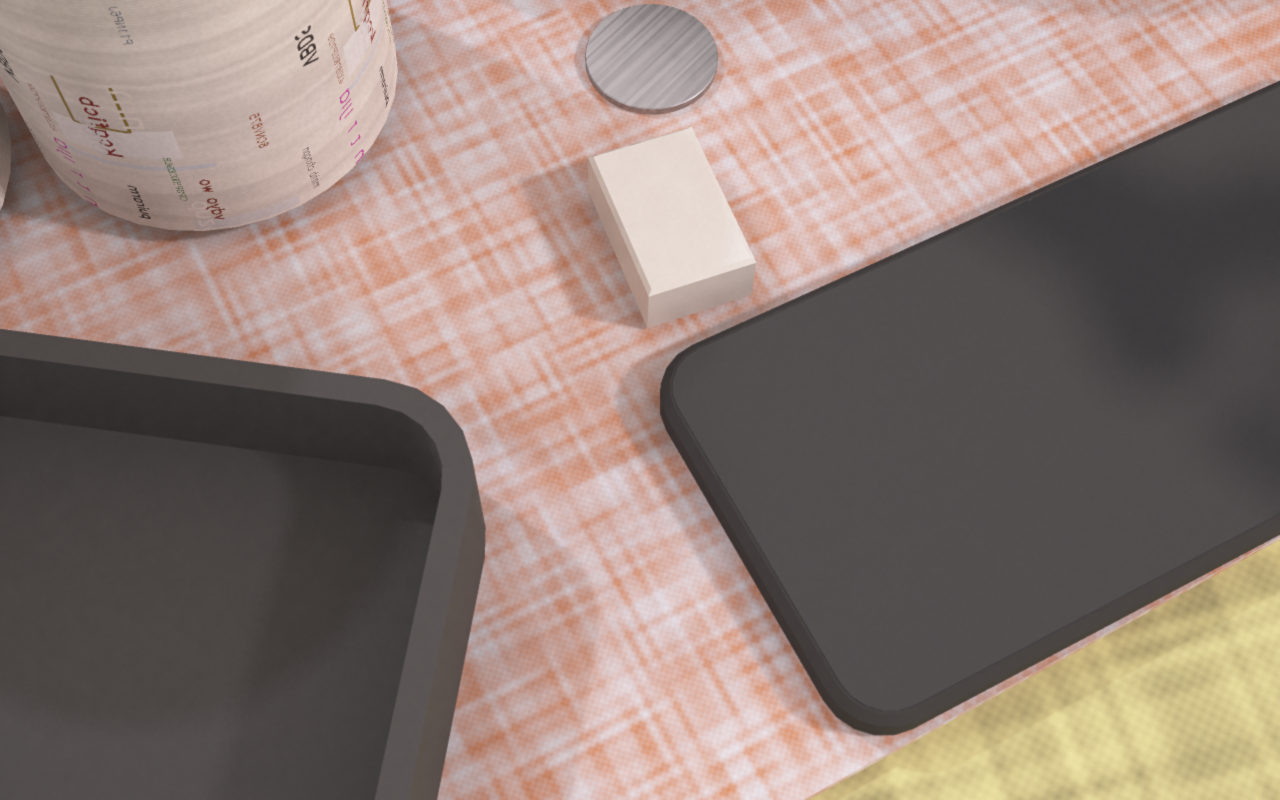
What distance is the coin seen at (651, 59) from the camera at? Answer in cm. Round it.
Answer:
It's about 30 cm away.
Looking at this photo, what's the depth of the block seen at (670, 227)? Answer in cm. Round it.
Answer:
The depth is 27 cm.
i need the depth for point (1052, 286)
Answer in cm. Round it.
Answer:
The camera is 27 cm from point (1052, 286).
From where this photo was taken, how far away is point (1025, 372)? Answer in cm. Round it.
Answer:
26 cm, roughly.
Please estimate how far the block seen at (670, 227) lies from the coin seen at (651, 59). Answer in cm. Round it.
Answer:
Around 5 cm.
Which of point (459, 436) and point (1167, 284) is at the greater distance from the camera?
Answer:
Farther: point (1167, 284)
Can you tell if point (255, 670) is more than 50 cm away from the camera? Answer yes or no.
Answer:
No
